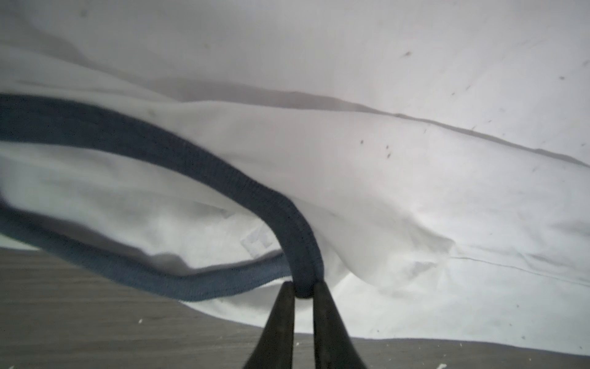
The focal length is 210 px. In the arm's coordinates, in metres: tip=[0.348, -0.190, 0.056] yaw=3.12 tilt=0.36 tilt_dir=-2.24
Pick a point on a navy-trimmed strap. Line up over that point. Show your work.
Navy-trimmed strap: pixel (146, 144)
Spot straight below the gripper: (290, 274)
Offset right in the picture ~ -0.066 m
Offset up in the picture ~ 0.065 m
Picture right, in the arm's axes = (cos(yaw), sin(yaw)) = (cos(3.12), sin(3.12)) = (-1.000, 0.022)
Picture up, in the arm's axes = (-sin(yaw), cos(yaw)) = (-0.022, -1.000)
Move = offset right * picture right + offset up * picture up = -0.066 * (-1.000, 0.022) + 0.065 * (-0.022, -1.000) = (0.065, -0.066) m
Goal = tip + move = (0.348, -0.190) + (0.065, -0.066) = (0.413, -0.256) m
Length of the move = sqrt(0.065**2 + (-0.066)**2) = 0.093 m
Lined up before the move (within 0.02 m)? 0.093 >= 0.02, so no
